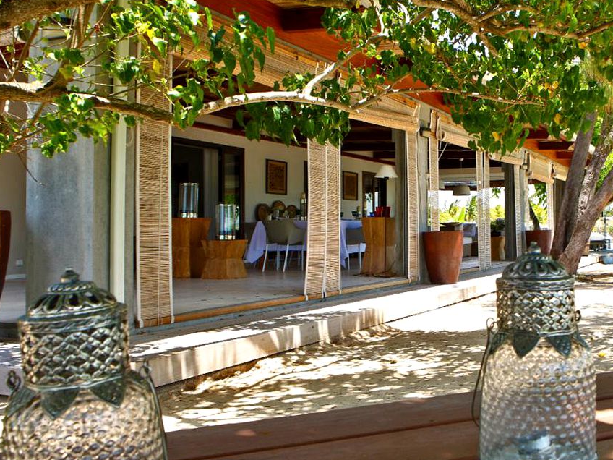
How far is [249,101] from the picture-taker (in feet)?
10.3

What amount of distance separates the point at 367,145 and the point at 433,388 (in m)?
9.28

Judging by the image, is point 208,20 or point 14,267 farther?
point 14,267

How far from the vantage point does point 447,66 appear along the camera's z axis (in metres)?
4.21

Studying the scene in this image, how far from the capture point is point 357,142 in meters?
12.4

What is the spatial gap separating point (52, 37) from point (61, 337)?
15.2ft

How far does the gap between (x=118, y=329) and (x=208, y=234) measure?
1007 cm

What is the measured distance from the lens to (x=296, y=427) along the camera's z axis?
1241mm

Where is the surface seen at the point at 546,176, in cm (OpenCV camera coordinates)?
(561, -126, 1541)

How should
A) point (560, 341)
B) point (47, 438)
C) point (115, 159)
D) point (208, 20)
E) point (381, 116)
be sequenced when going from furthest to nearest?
point (381, 116) > point (115, 159) > point (208, 20) > point (560, 341) > point (47, 438)

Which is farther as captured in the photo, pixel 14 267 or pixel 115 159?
pixel 14 267

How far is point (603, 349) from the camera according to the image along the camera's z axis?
535 cm

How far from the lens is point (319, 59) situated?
6.98 metres

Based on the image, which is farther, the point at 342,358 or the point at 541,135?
the point at 541,135

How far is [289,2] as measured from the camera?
200 cm

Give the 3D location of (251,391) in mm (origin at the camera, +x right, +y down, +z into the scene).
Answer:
(-349, 1039, 4392)

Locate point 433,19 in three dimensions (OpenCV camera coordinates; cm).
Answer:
(94, -155, 498)

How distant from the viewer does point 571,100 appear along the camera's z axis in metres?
3.57

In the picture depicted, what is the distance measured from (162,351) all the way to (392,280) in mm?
4847

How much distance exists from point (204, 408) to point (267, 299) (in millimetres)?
2614

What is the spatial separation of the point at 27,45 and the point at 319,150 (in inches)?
163

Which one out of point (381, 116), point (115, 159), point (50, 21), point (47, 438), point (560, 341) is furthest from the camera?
point (381, 116)

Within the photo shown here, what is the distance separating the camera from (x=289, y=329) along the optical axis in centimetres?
530
